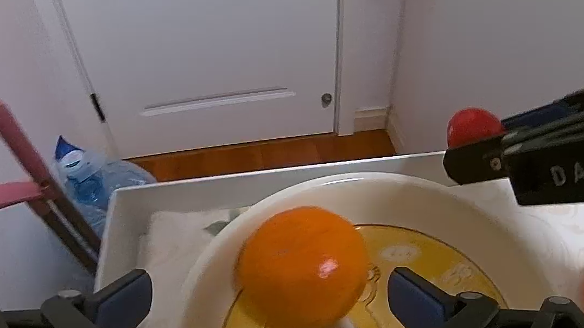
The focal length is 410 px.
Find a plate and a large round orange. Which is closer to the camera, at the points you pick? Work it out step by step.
Plate: at (409, 221), depth ≈ 23.2 cm
Large round orange: at (303, 265), depth ≈ 17.5 cm
Depths: 17.5 < 23.2
Closer to the camera: large round orange
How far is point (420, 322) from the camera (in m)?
0.111
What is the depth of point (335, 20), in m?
1.077
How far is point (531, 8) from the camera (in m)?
0.516
